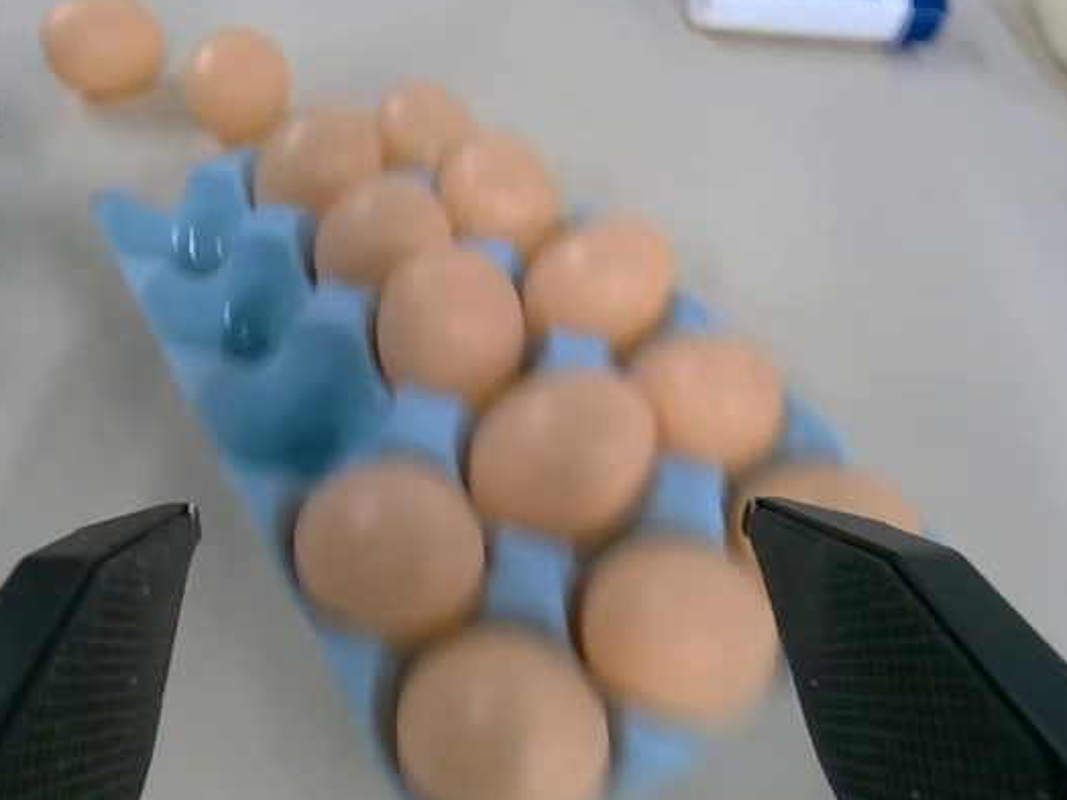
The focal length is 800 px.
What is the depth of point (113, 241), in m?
0.245
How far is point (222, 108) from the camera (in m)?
0.312
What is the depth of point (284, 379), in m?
0.213
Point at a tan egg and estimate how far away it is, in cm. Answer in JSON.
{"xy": [501, 727], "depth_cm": 14.7}
